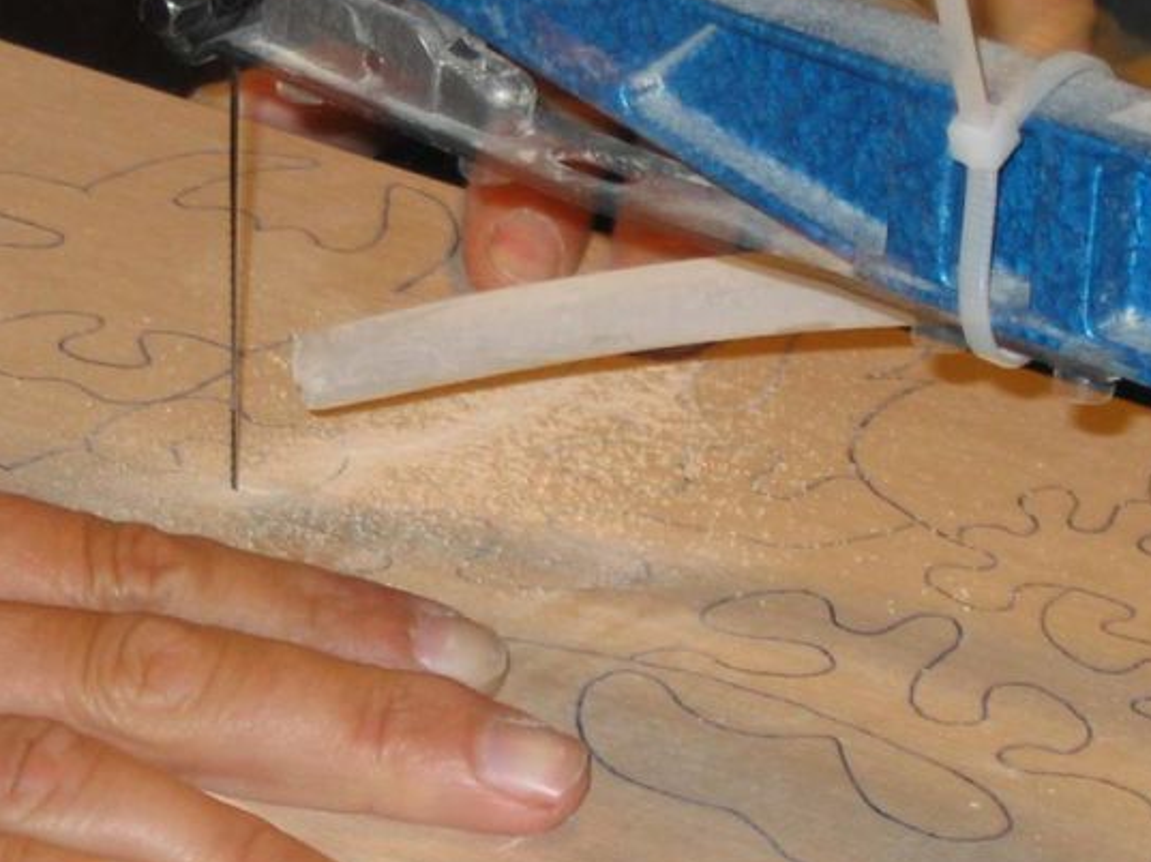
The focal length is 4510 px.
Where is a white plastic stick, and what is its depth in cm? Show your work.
Pixel: (573, 327)
Opposite edges: (294, 365), (903, 314)
Size in pixels = √((903 − 294)² + (365 − 314)²) = 611 px
Actual size ≈ 11.7 cm
Depth = focal length × actual size ÷ size in pixels = 4510 × 11.7 ÷ 611 = 86.4 cm
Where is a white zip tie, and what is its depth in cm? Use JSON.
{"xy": [974, 106], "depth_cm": 74.0}
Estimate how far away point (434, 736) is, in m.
0.80
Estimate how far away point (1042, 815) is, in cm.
80.4
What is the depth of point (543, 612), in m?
0.86
